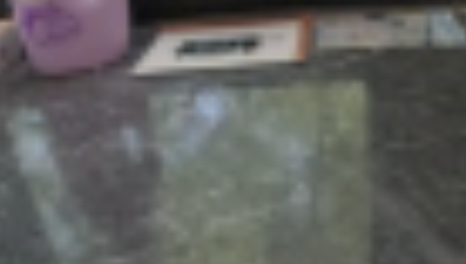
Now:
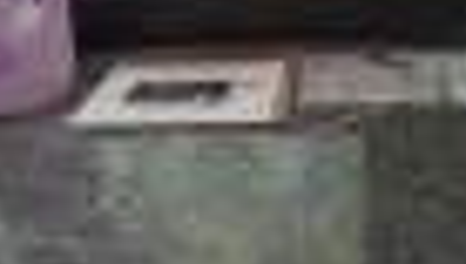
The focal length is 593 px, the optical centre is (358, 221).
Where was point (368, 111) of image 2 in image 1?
[368, 53]
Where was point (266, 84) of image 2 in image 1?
[288, 37]
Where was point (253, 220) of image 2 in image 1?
[289, 122]
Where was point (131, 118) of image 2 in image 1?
[182, 66]
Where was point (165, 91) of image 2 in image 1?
[207, 46]
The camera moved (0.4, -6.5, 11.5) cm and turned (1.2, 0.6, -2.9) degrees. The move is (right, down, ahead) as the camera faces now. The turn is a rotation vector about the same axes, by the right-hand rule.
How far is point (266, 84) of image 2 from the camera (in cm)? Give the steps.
Same point in image 1: (288, 37)
Lens distortion: too large to triangulate
Estimated depth ~ 44.2 cm
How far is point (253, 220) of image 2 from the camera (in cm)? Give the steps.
Same point in image 1: (289, 122)
Lens distortion: small
With the camera's turn undone = (289, 122) rotated by (-1.2, -0.6, 2.9) degrees = (288, 131)
Parallax in y = 131 - 220 = -89 px
Pixels from centre = 131 - 221 = -90 px
Depth = (focal length * move down - pixels from centre * move ahead) / parallax = (593 * (-6.5) - (-90) * 11.5) / (-89) = (-3854.5 - (-1035)) / (-89) = -2819.5 / (-89) = 31.7 cm
